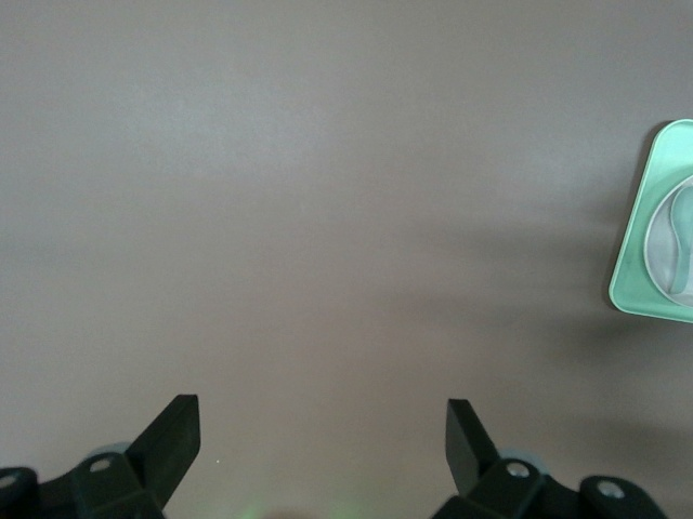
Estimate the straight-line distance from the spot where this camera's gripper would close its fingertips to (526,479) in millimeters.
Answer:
83

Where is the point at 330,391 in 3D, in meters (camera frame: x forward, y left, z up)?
(0.642, 0.029, -0.196)

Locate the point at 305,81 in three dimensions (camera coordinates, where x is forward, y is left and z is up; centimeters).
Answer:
(55.4, 5.8, 24.2)

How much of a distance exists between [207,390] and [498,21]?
66.3cm

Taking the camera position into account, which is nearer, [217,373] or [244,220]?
[244,220]

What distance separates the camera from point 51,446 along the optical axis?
674 millimetres

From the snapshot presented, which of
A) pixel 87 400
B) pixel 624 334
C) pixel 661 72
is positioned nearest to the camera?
pixel 661 72

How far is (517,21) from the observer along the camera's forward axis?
1.744ft

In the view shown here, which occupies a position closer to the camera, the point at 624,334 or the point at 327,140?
the point at 327,140

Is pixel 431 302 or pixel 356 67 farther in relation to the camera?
pixel 431 302

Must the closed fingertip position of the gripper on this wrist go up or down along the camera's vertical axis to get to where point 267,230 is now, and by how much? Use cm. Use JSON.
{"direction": "up", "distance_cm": 11.0}

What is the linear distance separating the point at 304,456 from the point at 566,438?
41.0 cm

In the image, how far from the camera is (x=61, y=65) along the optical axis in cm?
55.7

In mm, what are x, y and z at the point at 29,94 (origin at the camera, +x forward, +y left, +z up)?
(566, 435, 231)

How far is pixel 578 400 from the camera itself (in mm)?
632

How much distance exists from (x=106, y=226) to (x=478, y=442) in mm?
626

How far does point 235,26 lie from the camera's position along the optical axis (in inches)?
21.35

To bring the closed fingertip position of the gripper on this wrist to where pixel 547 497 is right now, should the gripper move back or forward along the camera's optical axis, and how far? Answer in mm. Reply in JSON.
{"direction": "back", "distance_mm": 65}

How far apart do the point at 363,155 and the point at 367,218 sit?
8.7 cm

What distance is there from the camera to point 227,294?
615 millimetres

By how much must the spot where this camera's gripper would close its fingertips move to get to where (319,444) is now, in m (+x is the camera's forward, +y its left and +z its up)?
(0.496, 0.037, -0.224)

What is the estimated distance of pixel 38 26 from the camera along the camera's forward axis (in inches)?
21.60

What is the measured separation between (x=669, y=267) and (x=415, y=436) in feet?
1.430

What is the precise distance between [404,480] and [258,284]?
39.1 cm

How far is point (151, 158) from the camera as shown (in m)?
0.579

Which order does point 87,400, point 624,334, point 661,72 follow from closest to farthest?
point 661,72 < point 624,334 < point 87,400

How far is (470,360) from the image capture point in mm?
625
